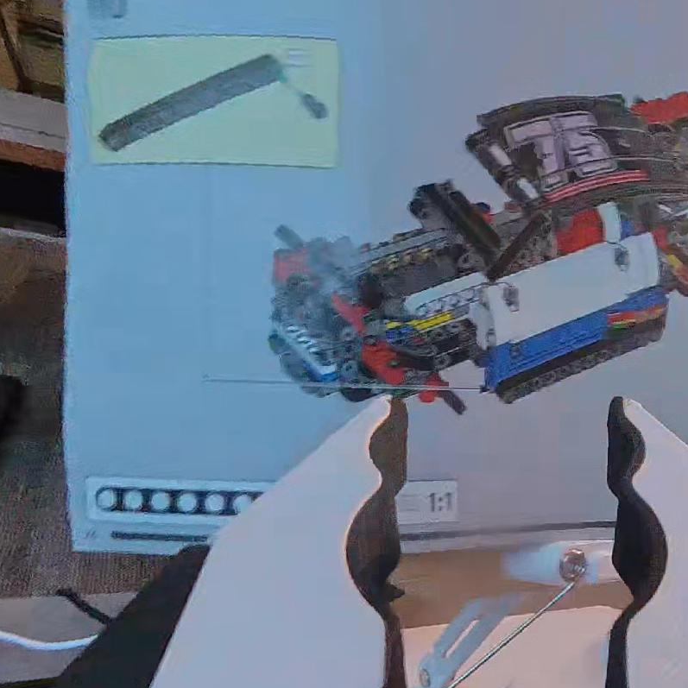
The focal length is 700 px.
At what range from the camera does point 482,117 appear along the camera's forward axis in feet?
0.697

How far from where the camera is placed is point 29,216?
1.537m

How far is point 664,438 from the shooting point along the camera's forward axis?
0.107 metres

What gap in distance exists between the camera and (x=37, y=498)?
169.9 cm

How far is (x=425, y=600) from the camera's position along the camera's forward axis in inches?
17.15
